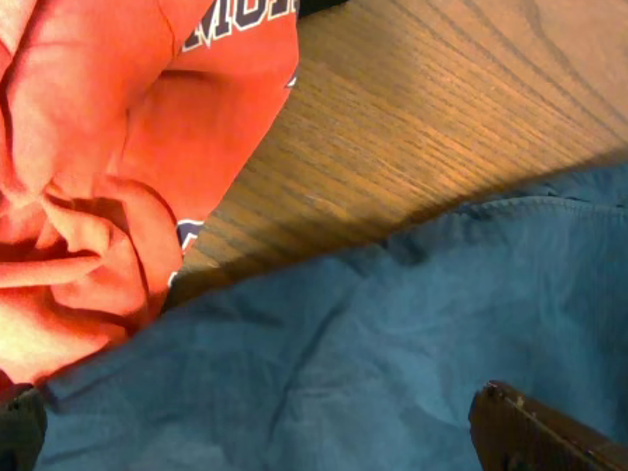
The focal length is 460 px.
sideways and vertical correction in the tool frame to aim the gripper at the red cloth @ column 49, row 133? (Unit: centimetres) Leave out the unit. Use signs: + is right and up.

[-8.5, 3.2]

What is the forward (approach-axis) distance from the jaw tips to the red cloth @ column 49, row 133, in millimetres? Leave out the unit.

114

